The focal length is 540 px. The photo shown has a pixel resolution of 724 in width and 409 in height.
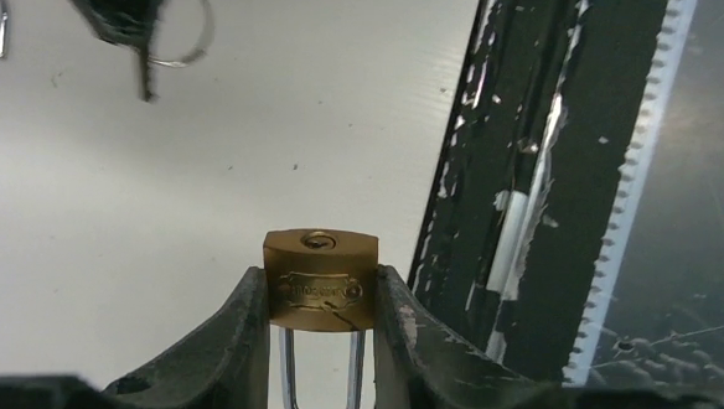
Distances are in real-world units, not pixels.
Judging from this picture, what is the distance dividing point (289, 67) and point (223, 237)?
135 mm

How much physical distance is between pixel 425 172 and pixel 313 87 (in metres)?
0.102

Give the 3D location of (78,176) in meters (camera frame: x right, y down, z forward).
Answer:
(-0.225, -0.022, 0.411)

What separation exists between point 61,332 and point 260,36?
0.936 feet

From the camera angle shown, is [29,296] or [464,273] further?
[29,296]

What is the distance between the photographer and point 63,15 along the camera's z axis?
407mm

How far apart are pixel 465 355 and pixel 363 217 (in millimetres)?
300

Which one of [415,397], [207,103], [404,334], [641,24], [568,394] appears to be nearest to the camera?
[568,394]

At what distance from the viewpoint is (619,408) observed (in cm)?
3.3

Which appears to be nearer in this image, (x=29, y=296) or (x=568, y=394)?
(x=568, y=394)

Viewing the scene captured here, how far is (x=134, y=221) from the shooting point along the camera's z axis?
407 mm

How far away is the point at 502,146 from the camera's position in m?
0.370

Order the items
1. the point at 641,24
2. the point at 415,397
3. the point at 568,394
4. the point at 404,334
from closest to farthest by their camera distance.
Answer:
the point at 568,394, the point at 415,397, the point at 404,334, the point at 641,24

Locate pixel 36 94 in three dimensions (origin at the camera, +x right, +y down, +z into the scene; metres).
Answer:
(-0.261, -0.088, 0.412)

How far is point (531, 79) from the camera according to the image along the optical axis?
36.6 cm

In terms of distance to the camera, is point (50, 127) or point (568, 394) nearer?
point (568, 394)

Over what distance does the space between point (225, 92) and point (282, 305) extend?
289 mm

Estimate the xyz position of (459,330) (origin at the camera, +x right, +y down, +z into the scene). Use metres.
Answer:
(0.067, 0.088, 0.379)

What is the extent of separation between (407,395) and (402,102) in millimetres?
323

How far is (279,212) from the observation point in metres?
0.393

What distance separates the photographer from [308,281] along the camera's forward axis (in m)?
0.137

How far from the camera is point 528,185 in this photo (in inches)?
14.53

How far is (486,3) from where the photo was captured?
368mm
